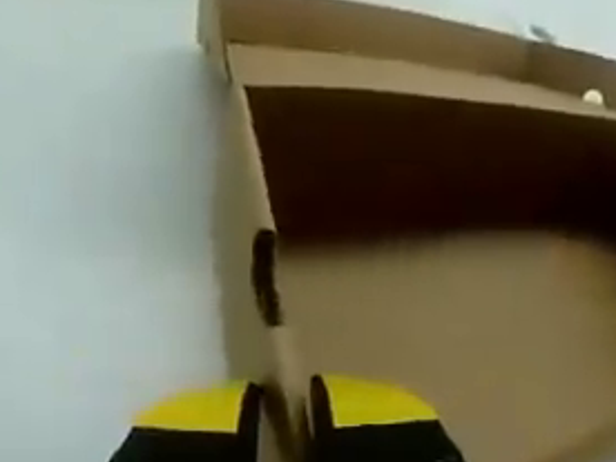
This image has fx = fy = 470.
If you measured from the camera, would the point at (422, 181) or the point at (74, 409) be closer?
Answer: The point at (74, 409)
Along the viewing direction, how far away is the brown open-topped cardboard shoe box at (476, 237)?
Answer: About 0.257 m
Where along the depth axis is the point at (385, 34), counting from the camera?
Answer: About 0.308 m
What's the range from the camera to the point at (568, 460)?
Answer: About 0.186 m
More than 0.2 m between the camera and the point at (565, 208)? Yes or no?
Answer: Yes
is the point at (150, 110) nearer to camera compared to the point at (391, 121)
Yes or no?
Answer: No
